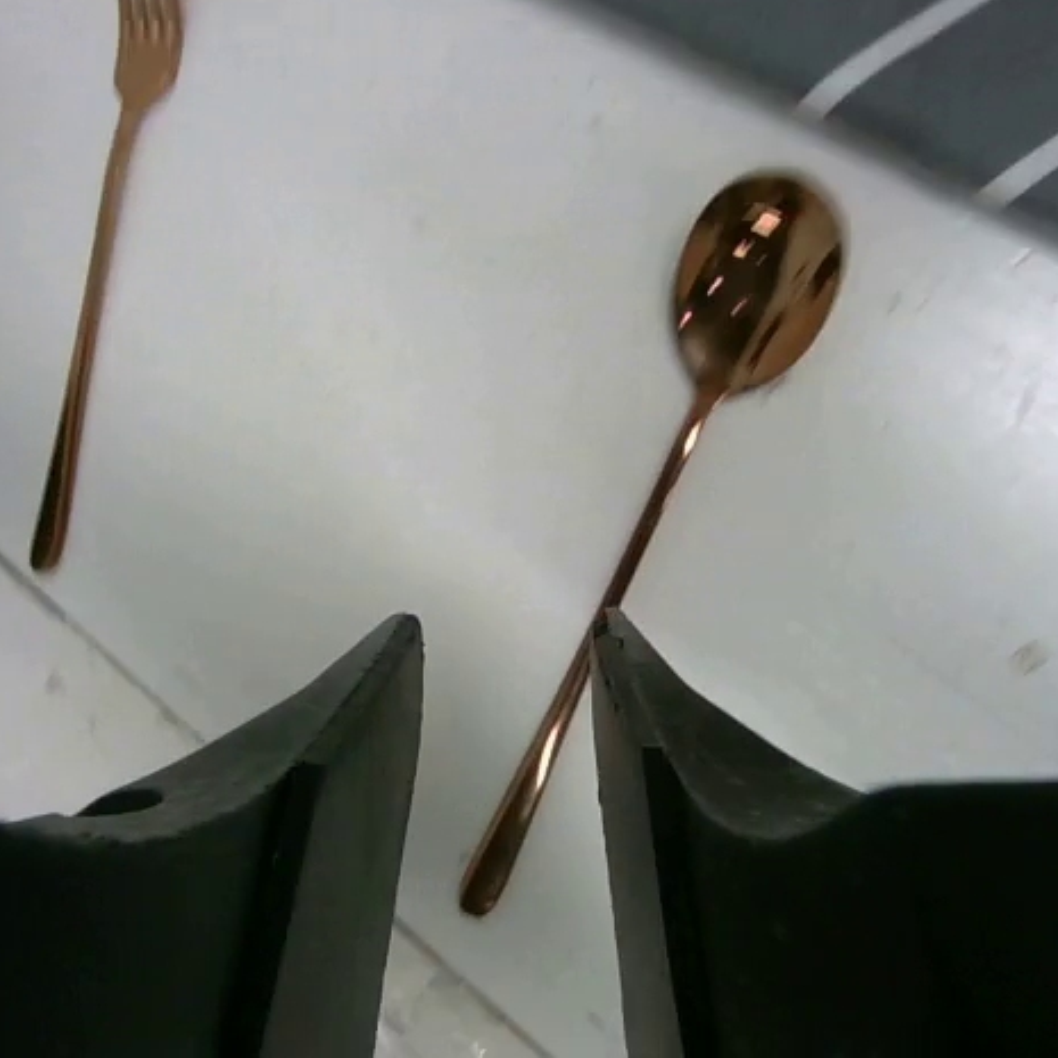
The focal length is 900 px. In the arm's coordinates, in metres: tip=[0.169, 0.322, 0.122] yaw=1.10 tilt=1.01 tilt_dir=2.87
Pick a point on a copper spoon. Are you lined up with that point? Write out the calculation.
Copper spoon: at (756, 278)
Spot straight below the gripper: (624, 627)
Offset right in the picture ≈ 0.039 m
Offset up in the picture ≈ 0.082 m
Picture right, in the arm's axes = (cos(yaw), sin(yaw)) = (cos(1.10), sin(1.10)) = (0.454, 0.891)
Picture up, in the arm's axes = (-sin(yaw), cos(yaw)) = (-0.891, 0.454)
Move = offset right · picture right + offset up · picture up = 0.039 · (0.454, 0.891) + 0.082 · (-0.891, 0.454) = (-0.055, 0.072) m
Target = tip + move = (0.169, 0.322) + (-0.055, 0.072) = (0.114, 0.394) m
Distance to move = √((-0.055)² + 0.072²) = 0.091 m
Lined up (within 0.02 m)? 0.091 ≥ 0.02, so no
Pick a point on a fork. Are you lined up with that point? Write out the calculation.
Fork: at (151, 10)
Spot straight below the gripper: (624, 627)
Offset right in the picture ≈ -0.144 m
Offset up in the picture ≈ 0.195 m
Picture right, in the arm's axes = (cos(yaw), sin(yaw)) = (cos(1.10), sin(1.10)) = (0.454, 0.891)
Picture up, in the arm's axes = (-sin(yaw), cos(yaw)) = (-0.891, 0.454)
Move = offset right · picture right + offset up · picture up = -0.144 · (0.454, 0.891) + 0.195 · (-0.891, 0.454) = (-0.239, -0.040) m
Target = tip + move = (0.169, 0.322) + (-0.239, -0.040) = (-0.070, 0.282) m
Distance to move = √((-0.239)² + (-0.040)²) = 0.242 m
Lined up (within 0.02 m)? 0.242 ≥ 0.02, so no
